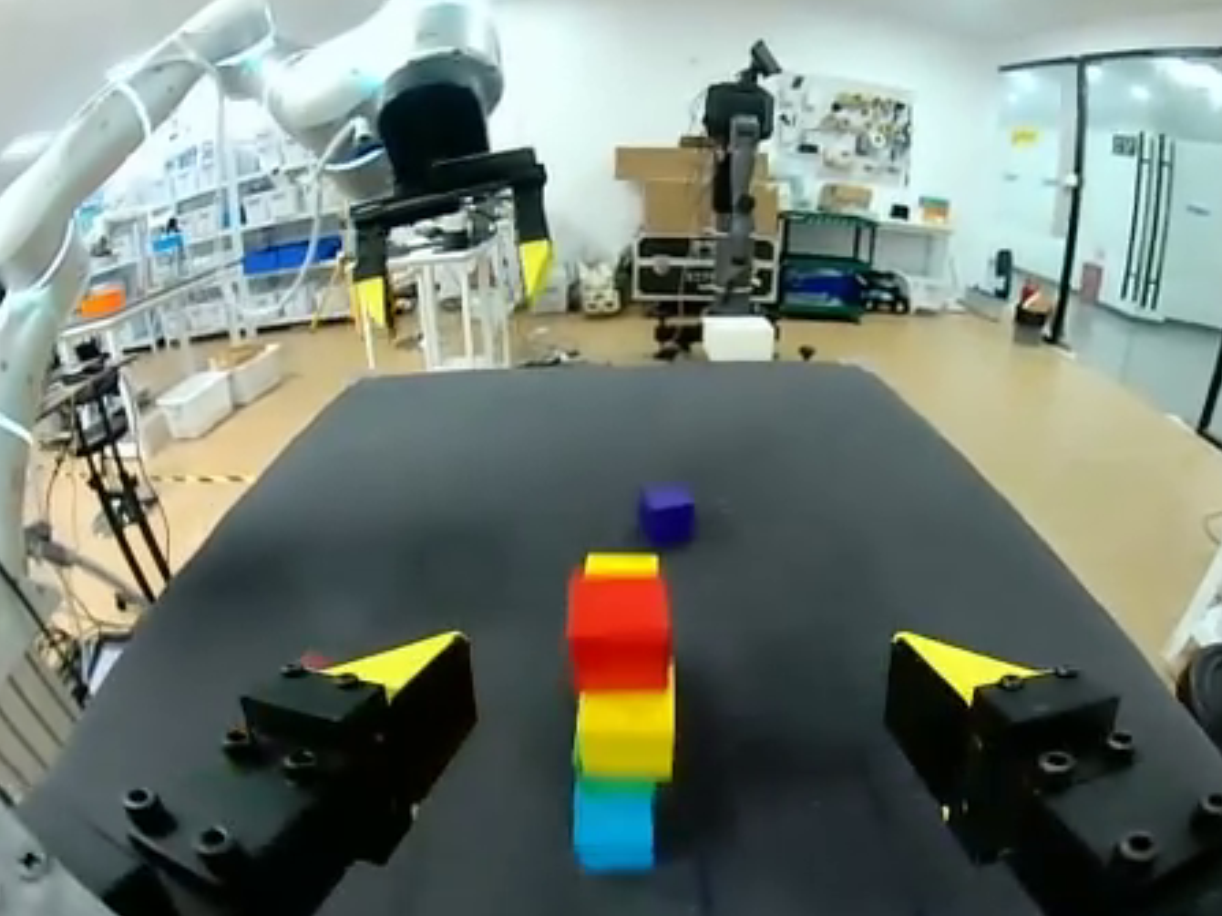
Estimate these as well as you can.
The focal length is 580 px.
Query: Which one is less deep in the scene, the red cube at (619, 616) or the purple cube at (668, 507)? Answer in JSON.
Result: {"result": "red cube"}
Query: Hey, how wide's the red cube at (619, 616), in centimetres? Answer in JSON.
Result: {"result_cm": 3.0}
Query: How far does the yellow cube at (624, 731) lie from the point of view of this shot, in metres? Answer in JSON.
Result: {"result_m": 0.161}
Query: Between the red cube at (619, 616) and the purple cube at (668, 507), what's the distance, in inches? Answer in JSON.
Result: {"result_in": 8.6}
